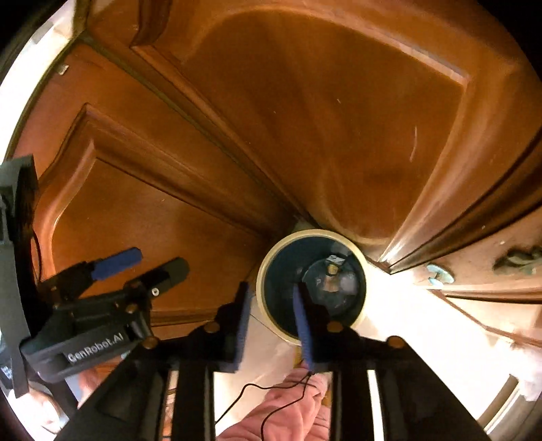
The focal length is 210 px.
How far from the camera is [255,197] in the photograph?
41.7 centimetres

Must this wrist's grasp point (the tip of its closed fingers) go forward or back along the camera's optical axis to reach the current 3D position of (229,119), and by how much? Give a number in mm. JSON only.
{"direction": "forward", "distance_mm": 57}

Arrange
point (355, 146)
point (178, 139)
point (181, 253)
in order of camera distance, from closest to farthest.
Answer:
point (355, 146)
point (178, 139)
point (181, 253)

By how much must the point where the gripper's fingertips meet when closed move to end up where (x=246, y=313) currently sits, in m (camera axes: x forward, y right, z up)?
(-0.033, -0.014, -0.004)

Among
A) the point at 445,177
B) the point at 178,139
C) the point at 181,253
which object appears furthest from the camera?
the point at 181,253

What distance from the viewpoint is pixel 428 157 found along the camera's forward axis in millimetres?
69

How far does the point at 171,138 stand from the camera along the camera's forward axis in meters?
0.22

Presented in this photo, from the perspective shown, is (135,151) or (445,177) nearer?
(445,177)

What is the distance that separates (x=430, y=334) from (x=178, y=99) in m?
0.75

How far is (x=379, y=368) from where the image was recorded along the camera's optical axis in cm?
5.6

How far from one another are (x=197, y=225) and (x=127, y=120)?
0.20m

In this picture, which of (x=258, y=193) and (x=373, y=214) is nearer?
(x=373, y=214)

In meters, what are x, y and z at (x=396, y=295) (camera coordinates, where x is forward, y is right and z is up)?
(0.488, 0.351, -0.178)

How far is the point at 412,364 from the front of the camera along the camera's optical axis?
0.05 meters

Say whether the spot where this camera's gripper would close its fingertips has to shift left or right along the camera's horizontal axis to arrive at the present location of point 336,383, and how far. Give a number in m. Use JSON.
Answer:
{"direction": "right", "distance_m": 0.020}

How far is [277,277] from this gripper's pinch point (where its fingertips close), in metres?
0.36

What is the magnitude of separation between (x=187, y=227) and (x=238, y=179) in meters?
0.12

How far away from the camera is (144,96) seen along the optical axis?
15.9 cm

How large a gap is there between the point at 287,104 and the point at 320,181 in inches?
4.53

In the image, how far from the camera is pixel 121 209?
208 mm

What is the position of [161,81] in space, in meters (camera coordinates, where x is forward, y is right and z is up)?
(0.143, -0.108, 0.149)

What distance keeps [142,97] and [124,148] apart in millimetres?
60

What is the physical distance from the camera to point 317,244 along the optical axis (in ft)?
1.54

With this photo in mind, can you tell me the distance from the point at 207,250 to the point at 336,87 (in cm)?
36.0

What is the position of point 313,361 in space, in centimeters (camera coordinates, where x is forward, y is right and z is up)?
(6.4, 1.5, -4.7)

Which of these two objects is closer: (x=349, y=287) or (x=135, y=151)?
(x=135, y=151)

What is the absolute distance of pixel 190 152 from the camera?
9.87 inches
